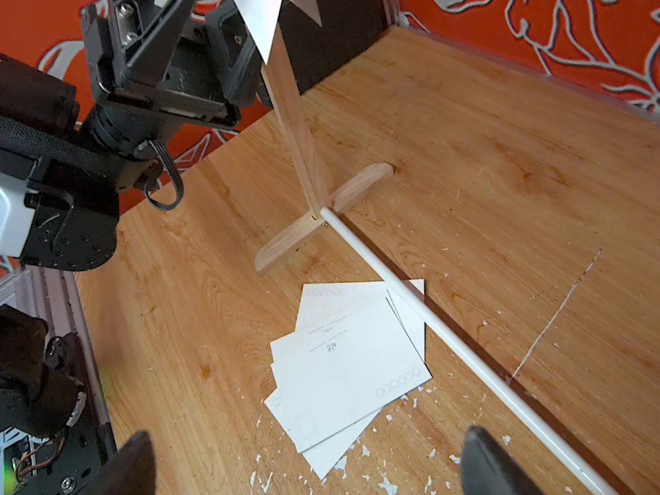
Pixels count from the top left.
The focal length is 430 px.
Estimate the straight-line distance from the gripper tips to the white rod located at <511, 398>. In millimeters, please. about 336mm
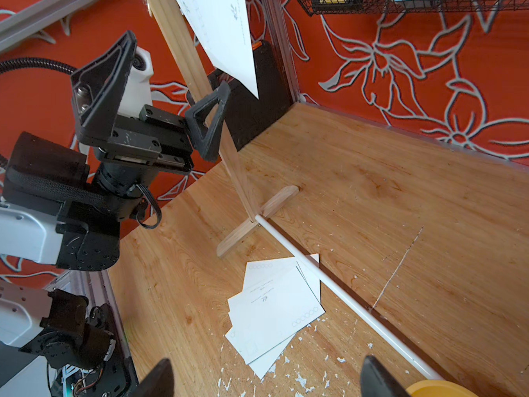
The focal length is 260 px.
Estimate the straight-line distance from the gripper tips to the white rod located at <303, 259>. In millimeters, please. about 373mm
